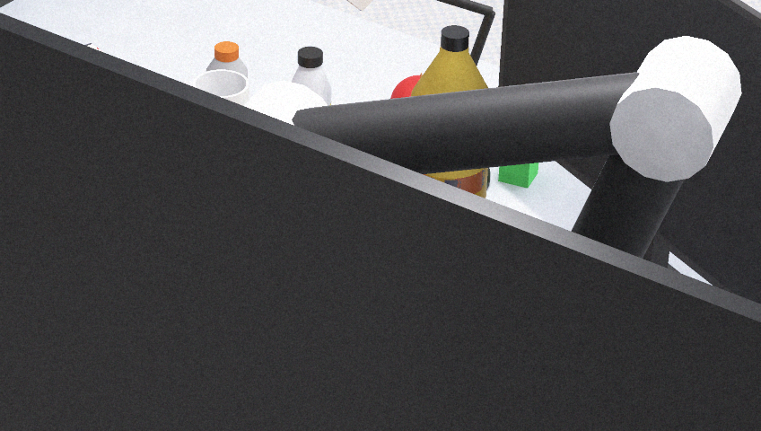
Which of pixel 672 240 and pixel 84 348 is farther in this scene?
pixel 672 240

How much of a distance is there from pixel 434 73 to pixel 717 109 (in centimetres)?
52.0

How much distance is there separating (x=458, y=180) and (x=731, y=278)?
12.52 inches

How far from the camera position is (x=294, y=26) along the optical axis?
291.2 cm

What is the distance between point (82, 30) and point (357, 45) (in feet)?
1.223

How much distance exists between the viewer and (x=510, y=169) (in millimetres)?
2583

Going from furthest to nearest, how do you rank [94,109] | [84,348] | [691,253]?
[691,253] → [84,348] → [94,109]

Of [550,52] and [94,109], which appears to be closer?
[94,109]

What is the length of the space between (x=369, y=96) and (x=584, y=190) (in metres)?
0.338

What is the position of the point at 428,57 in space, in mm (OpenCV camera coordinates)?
(64, -210, 2850)

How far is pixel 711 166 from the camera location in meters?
2.176

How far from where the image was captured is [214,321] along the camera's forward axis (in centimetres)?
182.4

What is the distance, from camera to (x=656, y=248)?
7.641ft

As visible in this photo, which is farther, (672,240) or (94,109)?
(672,240)

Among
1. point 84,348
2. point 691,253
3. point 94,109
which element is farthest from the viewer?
point 691,253

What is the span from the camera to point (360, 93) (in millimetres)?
2766

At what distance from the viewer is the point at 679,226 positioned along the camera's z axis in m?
2.253

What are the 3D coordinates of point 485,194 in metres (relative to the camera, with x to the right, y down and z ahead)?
(0.115, -0.023, 2.359)

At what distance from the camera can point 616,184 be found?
6.164 feet

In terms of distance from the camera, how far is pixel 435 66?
2.275m

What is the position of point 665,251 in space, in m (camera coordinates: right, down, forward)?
(0.312, 0.040, 2.340)

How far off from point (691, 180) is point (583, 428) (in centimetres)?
63.6

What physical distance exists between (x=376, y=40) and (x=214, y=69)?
0.321 metres
